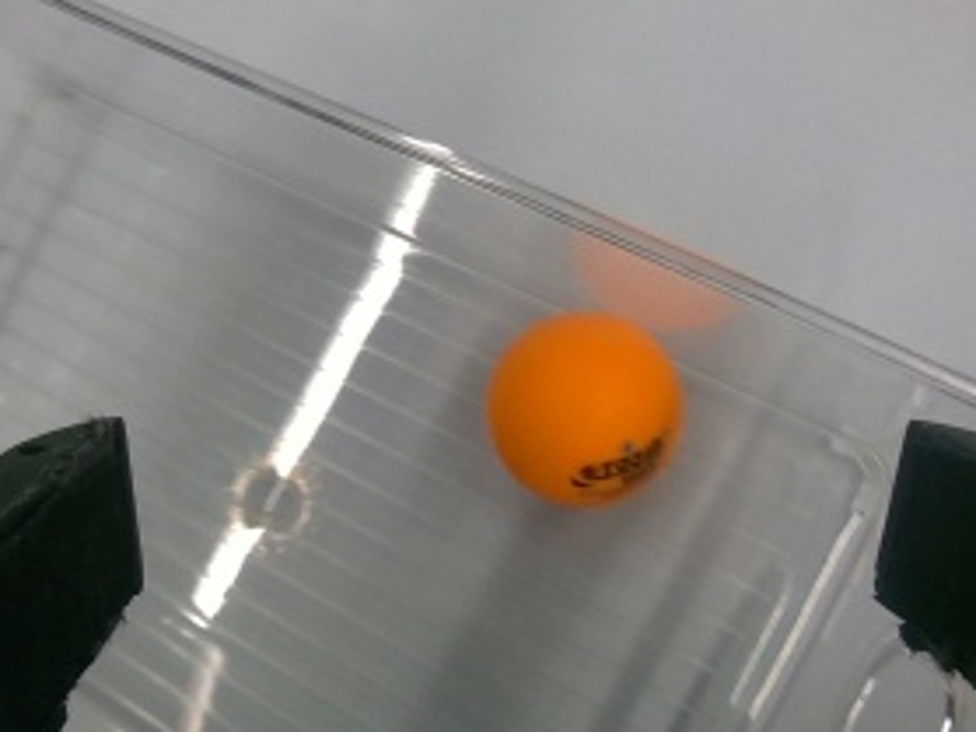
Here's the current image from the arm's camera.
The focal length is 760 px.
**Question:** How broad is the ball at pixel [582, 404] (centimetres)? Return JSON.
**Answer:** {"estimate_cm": 3.9}

